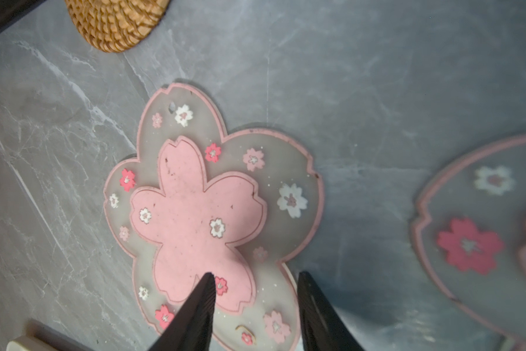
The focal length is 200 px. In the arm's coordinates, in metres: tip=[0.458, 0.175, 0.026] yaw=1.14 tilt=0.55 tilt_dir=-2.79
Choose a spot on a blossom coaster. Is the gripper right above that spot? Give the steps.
Blossom coaster: pixel (195, 213)
Where the gripper would land: (262, 270)
Error right in the picture ≈ -0.042 m
Error up in the picture ≈ 0.025 m
Picture right, in the arm's axes = (cos(yaw), sin(yaw)) = (cos(1.14), sin(1.14)) = (0.418, 0.909)
Picture up, in the arm's axes = (-sin(yaw), cos(yaw)) = (-0.909, 0.418)
Move = error right × picture right + error up × picture up = -0.042 × (0.418, 0.909) + 0.025 × (-0.909, 0.418) = (-0.040, -0.028) m
Target = tip + move = (0.458, 0.175) + (-0.040, -0.028) = (0.418, 0.147) m
Length of the move = √((-0.040)² + (-0.028)²) = 0.049 m
Lined up (within 0.02 m)? 0.049 ≥ 0.02, so no
